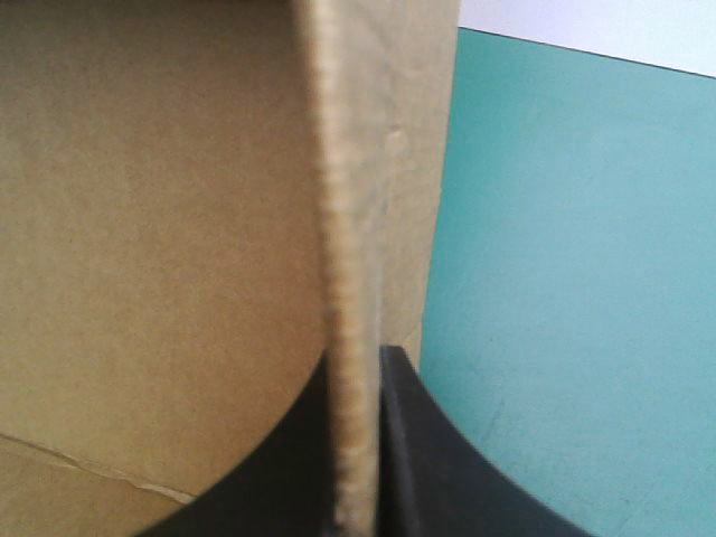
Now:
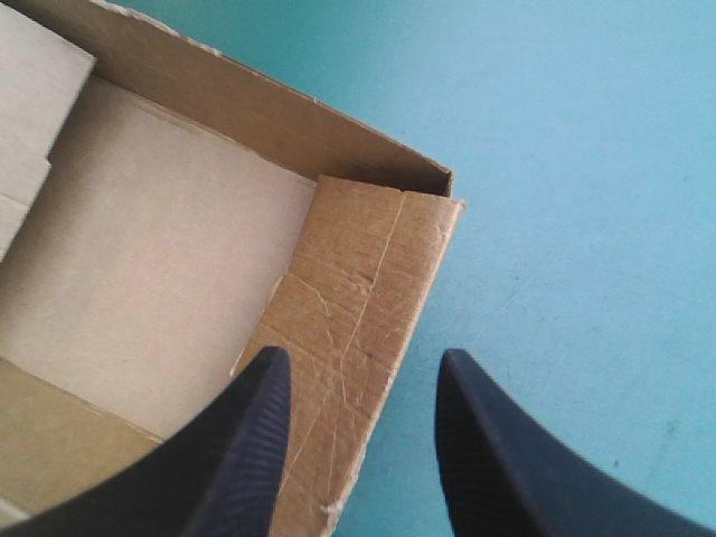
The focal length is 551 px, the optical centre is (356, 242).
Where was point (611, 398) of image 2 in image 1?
out of view
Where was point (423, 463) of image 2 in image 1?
out of view
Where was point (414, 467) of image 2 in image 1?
out of view
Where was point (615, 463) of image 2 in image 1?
out of view
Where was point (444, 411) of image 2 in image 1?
on the gripper
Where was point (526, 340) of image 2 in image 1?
out of view
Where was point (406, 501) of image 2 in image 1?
out of view
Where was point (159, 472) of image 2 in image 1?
on the gripper
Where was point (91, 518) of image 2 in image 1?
on the gripper
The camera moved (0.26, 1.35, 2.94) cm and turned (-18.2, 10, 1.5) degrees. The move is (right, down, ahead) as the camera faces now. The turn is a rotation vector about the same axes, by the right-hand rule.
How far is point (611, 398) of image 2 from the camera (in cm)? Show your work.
In image 1: out of view, so can't triangulate
Estimated depth ≈ 32.2 cm
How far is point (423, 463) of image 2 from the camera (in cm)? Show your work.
In image 1: out of view, so can't triangulate
Estimated depth ≈ 31.8 cm
